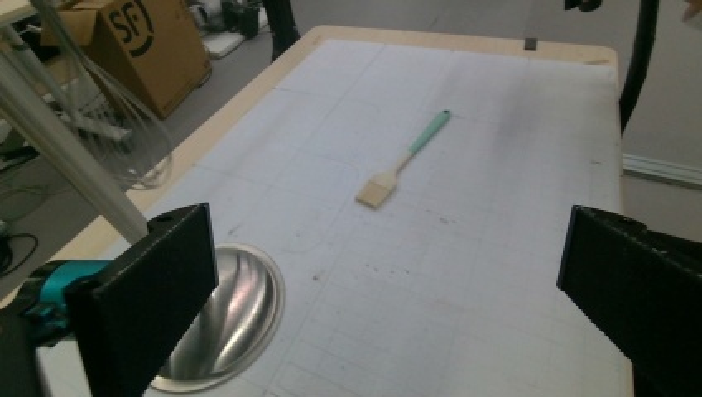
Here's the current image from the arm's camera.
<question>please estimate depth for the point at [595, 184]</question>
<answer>about 389 millimeters</answer>
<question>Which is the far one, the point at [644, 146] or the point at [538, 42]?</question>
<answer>the point at [644, 146]</answer>
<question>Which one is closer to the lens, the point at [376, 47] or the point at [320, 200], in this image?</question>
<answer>the point at [320, 200]</answer>
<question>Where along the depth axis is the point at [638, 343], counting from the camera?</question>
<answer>about 72 millimeters</answer>
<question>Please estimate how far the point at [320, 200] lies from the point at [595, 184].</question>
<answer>about 304 millimeters</answer>
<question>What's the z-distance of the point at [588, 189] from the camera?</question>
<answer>about 386 millimeters</answer>
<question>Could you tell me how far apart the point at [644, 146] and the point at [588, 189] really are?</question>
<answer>about 1148 millimeters</answer>
